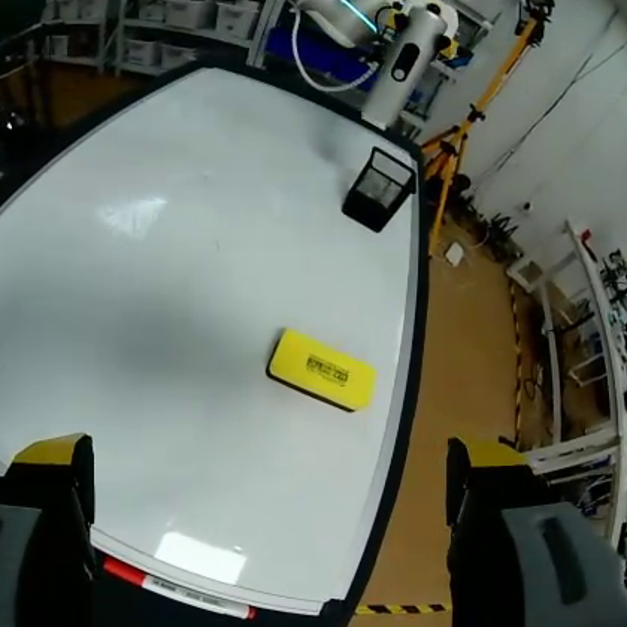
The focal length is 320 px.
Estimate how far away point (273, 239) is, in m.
0.397
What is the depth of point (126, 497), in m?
0.216
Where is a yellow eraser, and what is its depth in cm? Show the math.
Position in the image: (303, 365)
Edge pixels: (312, 397), (334, 349)
Apparent size = sqrt((334 - 312)**2 + (397 - 349)**2) = 53 px
True size ~ 5.3 cm
Depth = focal length * true size / apparent size = 320 * 5.3 / 53 = 32.0 cm
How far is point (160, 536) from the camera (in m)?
0.208
